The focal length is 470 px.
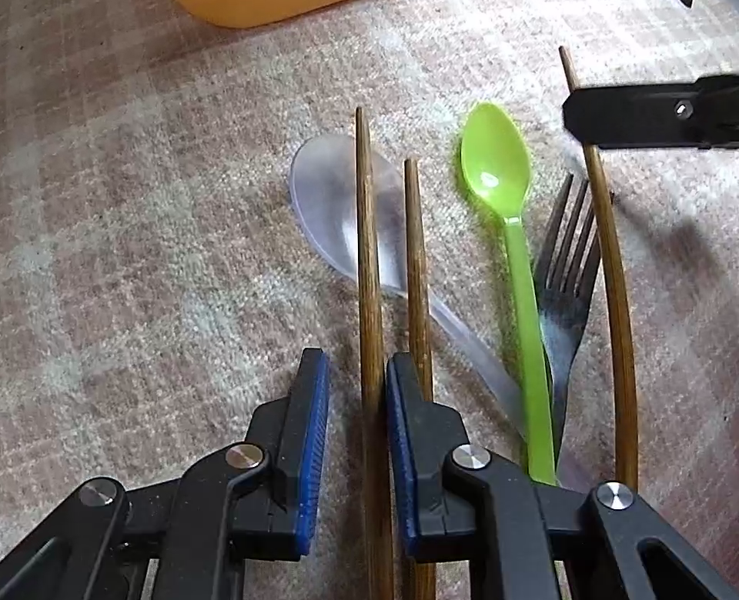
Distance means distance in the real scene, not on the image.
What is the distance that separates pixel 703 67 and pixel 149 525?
338 millimetres

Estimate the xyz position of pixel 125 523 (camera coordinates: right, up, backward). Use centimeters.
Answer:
(-4.0, -3.8, -6.5)

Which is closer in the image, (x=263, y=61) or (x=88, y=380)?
(x=88, y=380)

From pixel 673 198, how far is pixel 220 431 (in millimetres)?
198

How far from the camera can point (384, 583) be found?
110 mm

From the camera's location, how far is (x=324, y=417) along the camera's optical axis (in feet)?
0.353

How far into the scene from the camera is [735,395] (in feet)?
0.502

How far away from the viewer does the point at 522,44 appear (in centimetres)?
18.2

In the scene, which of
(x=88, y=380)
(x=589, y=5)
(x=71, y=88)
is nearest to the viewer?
(x=88, y=380)

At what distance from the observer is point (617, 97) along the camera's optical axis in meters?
0.117

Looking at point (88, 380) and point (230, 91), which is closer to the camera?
point (88, 380)

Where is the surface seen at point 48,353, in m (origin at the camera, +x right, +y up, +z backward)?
(-0.094, -0.018, -0.116)

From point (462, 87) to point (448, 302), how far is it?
0.285 ft

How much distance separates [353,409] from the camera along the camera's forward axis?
129 millimetres

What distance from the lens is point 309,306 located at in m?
0.135

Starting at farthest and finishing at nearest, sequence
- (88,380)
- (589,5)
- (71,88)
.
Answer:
(589,5)
(71,88)
(88,380)

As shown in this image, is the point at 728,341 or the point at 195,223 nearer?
the point at 195,223

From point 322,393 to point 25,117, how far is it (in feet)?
0.486

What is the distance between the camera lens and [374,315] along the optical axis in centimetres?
13.1

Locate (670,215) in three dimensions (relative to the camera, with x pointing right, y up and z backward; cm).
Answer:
(12.8, 3.2, -17.0)

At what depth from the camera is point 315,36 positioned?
0.163 m

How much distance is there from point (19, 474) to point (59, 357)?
4.0 cm

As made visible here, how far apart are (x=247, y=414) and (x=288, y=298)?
3.5 cm
